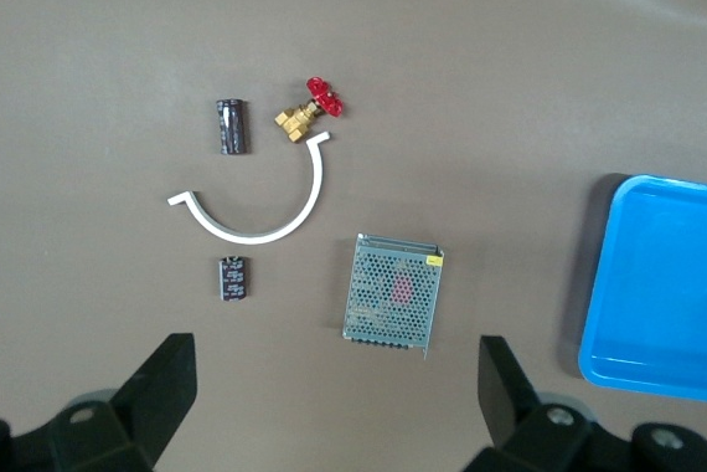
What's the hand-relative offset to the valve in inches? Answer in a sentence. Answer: The arm brings its fingertips to the valve by translating the gripper 3 in left, 4 in up and 15 in forward.
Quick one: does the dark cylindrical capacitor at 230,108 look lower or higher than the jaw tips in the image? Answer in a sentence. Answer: The dark cylindrical capacitor at 230,108 is higher in the image.
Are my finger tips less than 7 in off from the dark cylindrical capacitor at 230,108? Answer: No
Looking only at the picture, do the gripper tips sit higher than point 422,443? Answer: Yes.
